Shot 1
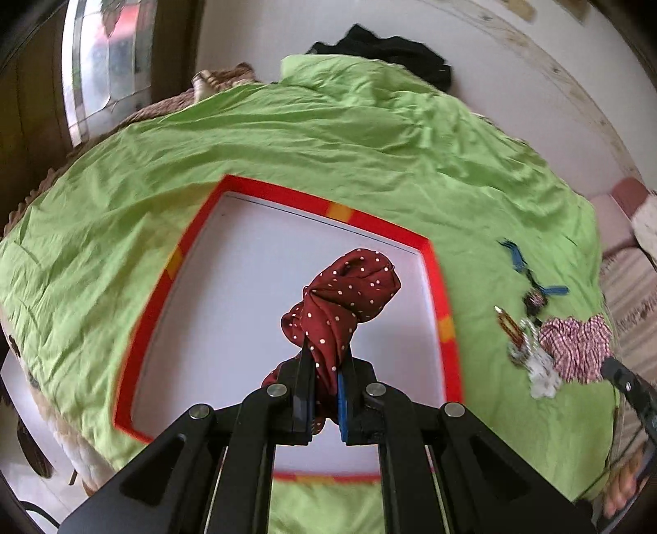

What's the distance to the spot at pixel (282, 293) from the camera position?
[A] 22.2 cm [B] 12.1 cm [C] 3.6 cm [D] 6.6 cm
A
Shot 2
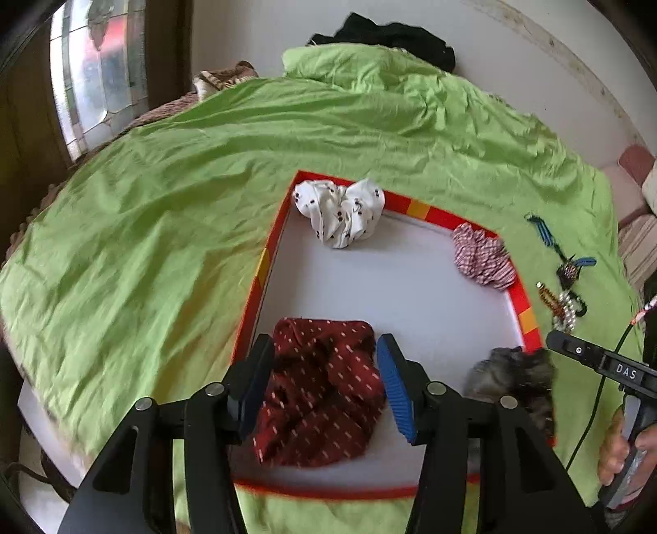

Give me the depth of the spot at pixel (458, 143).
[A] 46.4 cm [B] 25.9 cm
A
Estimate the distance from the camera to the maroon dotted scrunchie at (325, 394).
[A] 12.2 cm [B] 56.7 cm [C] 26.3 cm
A
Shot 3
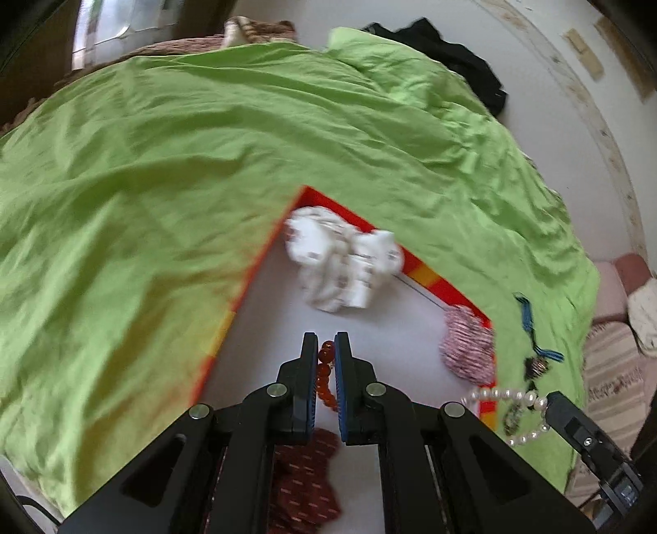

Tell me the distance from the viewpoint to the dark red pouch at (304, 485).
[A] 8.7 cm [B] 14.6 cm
A
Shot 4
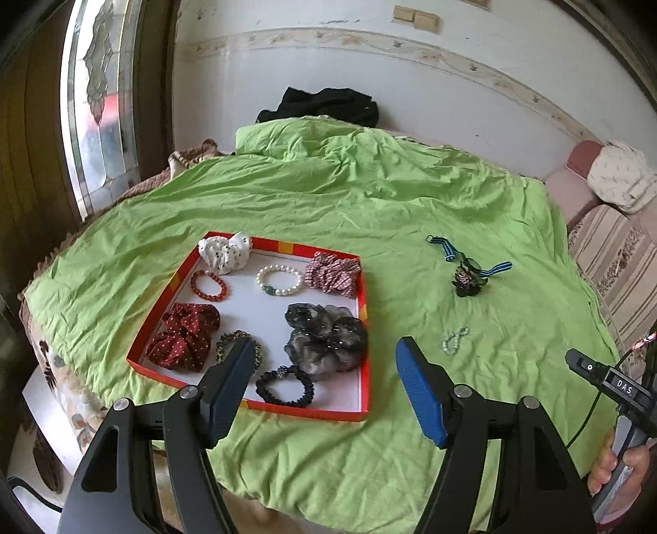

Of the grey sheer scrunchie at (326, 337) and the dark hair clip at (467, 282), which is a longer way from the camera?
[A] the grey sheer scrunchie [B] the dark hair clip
B
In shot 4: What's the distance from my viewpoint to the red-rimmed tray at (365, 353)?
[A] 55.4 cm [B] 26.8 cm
B
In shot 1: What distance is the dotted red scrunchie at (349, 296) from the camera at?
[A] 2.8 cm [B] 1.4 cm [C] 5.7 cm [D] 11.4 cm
D
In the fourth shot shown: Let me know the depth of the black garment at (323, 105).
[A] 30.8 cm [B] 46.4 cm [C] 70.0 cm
C
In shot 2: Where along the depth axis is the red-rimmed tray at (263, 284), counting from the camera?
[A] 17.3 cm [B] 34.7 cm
A
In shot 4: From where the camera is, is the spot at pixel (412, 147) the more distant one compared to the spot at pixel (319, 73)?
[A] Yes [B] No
B
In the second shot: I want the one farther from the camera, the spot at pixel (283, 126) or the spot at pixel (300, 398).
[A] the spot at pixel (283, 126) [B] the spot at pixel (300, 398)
A
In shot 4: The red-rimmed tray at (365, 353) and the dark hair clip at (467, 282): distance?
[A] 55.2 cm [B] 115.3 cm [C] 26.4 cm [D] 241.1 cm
C
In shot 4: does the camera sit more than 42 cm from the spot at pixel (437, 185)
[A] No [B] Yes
B
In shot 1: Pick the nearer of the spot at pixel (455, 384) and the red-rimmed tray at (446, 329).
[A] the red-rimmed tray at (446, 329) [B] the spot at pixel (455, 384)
B
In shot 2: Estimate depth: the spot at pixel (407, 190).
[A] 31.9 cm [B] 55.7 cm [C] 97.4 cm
A
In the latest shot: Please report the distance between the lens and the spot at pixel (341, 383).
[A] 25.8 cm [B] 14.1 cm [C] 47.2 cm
A
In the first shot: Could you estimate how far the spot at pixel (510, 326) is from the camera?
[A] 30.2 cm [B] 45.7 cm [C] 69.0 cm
A
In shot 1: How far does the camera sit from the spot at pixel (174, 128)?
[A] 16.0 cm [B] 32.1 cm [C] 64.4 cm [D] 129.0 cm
B
